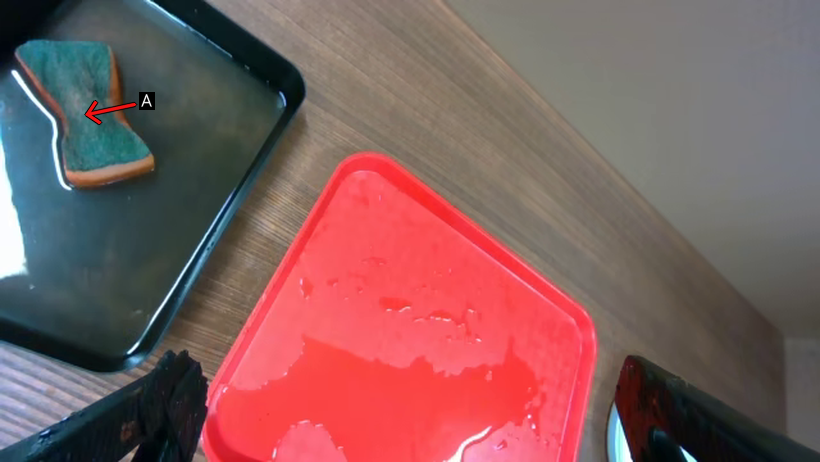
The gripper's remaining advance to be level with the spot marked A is 21 centimeters.
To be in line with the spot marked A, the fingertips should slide 22 centimeters to the left.
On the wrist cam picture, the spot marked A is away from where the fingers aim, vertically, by 2 centimeters up.
